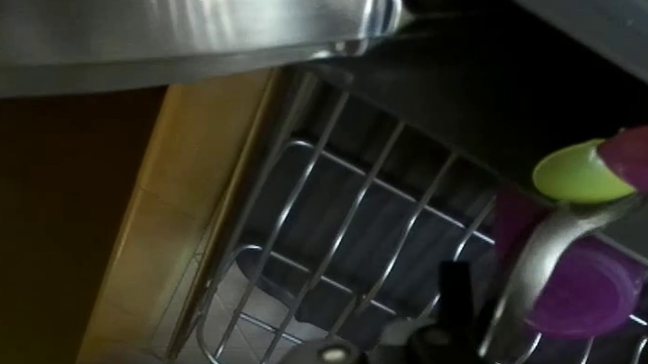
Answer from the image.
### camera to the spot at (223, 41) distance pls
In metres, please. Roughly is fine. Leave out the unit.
0.18

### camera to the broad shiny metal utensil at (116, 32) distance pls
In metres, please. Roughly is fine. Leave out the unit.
0.16

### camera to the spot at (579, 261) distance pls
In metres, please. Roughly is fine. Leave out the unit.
0.24

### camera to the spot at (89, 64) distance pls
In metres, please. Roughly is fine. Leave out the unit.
0.17

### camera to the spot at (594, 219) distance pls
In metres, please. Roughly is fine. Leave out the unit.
0.19

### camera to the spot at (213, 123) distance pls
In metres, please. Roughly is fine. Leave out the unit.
0.44

